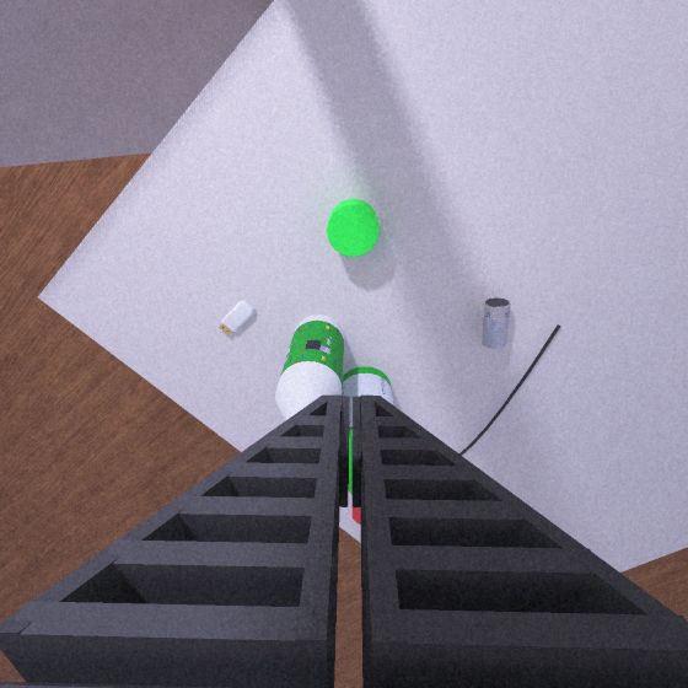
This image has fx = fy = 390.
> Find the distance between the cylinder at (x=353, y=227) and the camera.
Around 0.362 m.
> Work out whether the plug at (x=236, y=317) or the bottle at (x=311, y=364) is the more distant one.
The plug.
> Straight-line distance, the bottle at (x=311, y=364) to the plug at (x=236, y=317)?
Around 0.137 m.
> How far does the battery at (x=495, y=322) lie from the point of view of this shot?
Around 0.411 m.
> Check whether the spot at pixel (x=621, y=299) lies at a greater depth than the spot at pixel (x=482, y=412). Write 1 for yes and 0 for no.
0
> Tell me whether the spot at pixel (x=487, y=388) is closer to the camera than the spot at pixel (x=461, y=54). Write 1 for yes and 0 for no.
0
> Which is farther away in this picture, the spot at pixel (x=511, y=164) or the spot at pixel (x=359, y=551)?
The spot at pixel (x=359, y=551).
